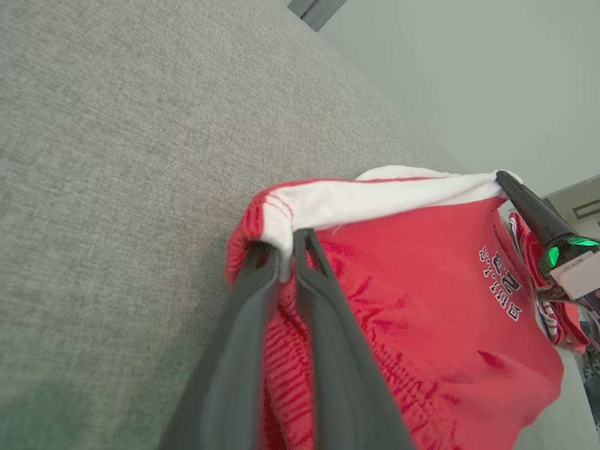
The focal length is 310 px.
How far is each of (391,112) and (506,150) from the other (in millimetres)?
739

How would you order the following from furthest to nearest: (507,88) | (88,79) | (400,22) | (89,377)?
(507,88) → (400,22) → (88,79) → (89,377)

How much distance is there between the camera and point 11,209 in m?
0.07

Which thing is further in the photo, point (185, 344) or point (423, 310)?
point (423, 310)

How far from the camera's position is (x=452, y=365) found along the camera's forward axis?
163 millimetres

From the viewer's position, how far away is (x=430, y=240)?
8.22 inches

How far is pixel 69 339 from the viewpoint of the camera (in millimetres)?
76

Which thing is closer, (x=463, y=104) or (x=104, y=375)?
(x=104, y=375)

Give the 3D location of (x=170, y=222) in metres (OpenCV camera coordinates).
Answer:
(-0.046, -0.001, 0.105)

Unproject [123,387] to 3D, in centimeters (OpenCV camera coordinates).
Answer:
(-4.9, 4.5, 8.1)

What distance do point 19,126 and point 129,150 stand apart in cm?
3.2

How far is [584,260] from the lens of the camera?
222 mm

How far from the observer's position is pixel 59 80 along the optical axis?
9.4 centimetres

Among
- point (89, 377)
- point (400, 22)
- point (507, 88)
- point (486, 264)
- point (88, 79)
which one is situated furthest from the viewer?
point (507, 88)

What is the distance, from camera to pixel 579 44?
612 millimetres

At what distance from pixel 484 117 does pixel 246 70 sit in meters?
0.80

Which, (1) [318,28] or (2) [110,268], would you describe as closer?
(2) [110,268]

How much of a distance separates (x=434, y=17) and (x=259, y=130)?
593 mm

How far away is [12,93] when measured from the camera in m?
0.08

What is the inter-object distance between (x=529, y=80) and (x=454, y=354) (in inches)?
30.41

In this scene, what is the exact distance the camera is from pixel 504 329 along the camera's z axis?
22.7cm

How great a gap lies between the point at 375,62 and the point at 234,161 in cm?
61.9

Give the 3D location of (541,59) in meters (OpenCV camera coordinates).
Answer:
(0.504, -0.347, 0.639)
